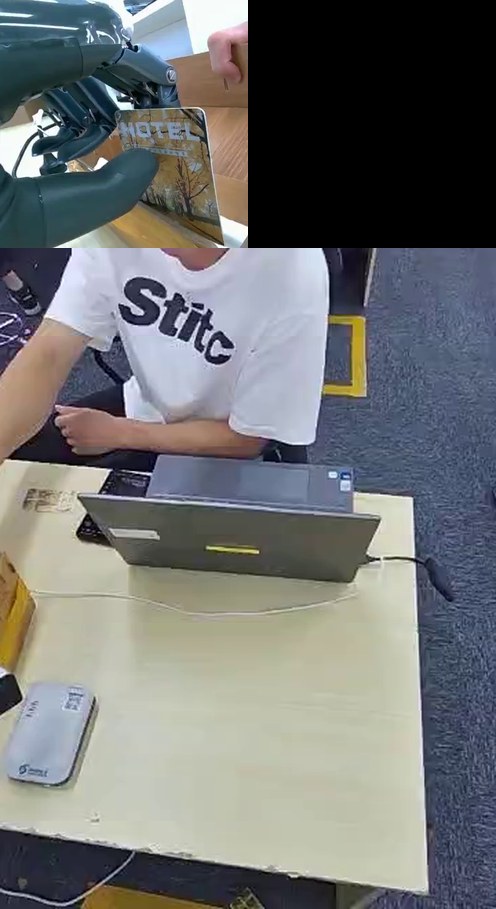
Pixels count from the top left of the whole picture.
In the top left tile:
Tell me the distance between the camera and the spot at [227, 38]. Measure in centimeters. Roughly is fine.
20cm.
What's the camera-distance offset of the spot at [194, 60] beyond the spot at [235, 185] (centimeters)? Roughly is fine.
9cm.
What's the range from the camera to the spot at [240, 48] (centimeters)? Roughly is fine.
20cm.
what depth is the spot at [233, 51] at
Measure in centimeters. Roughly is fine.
21cm.
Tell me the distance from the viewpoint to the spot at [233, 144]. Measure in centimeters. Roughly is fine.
19cm.
